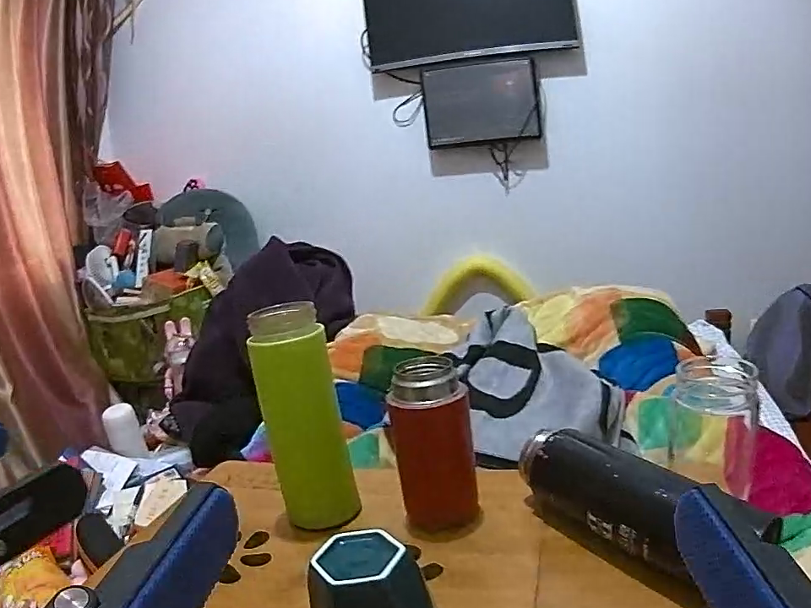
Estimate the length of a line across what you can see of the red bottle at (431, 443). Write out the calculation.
Actual size ≈ 5.8 cm
Edge pixels: (394, 447), (471, 439)
Apparent size = √((471 − 394)² + (447 − 439)²) = 77 px
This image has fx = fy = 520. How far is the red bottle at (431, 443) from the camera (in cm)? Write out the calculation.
Depth = focal length × actual size ÷ apparent size = 520 × 5.8 ÷ 77 = 39.2 cm
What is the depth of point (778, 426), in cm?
75.5
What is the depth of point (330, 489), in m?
0.401
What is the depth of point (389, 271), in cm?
198.1
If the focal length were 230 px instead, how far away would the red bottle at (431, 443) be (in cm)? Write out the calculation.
Depth = focal length × actual size ÷ apparent size = 230 × 5.8 ÷ 77 = 17.3 cm
